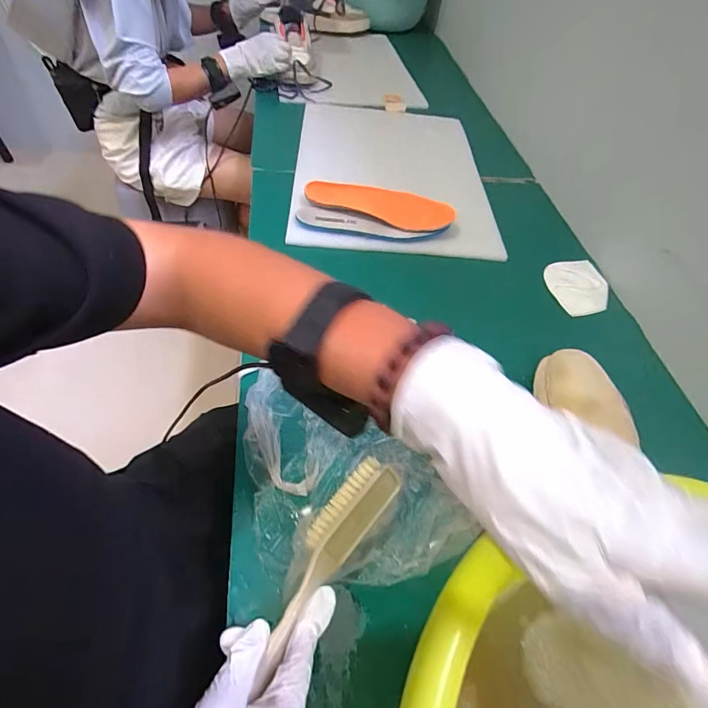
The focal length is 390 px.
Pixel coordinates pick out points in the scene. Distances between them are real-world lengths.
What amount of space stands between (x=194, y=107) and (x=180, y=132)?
124 mm

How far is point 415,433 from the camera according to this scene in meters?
0.180

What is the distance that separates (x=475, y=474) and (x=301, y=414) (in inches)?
12.65

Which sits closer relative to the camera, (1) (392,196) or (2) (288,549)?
(2) (288,549)

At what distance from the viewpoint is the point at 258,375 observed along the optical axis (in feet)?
1.567

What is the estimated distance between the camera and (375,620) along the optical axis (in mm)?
356

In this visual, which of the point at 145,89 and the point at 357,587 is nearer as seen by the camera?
the point at 357,587

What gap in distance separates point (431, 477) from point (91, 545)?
31.6cm

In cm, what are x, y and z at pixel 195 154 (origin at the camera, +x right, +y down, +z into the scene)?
(-41.7, -52.7, 103.1)

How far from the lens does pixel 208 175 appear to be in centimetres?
100.6

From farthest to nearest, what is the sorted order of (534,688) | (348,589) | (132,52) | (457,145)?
1. (457,145)
2. (132,52)
3. (348,589)
4. (534,688)

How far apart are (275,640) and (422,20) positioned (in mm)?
1844

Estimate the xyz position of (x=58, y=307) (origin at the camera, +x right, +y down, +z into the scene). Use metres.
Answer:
(-0.159, -0.025, 0.210)

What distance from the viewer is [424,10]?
137.2 centimetres

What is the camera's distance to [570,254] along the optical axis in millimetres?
681

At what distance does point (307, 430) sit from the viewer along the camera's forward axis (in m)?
0.453

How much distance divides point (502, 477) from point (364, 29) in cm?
155.2

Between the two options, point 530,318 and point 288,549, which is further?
point 530,318

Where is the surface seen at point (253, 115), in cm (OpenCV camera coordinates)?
(-27.1, -64.1, 105.2)

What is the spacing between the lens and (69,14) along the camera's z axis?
2.392 feet

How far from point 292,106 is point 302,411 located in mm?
848

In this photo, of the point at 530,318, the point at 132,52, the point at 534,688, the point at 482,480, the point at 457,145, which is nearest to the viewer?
the point at 482,480

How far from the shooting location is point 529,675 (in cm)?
29.8
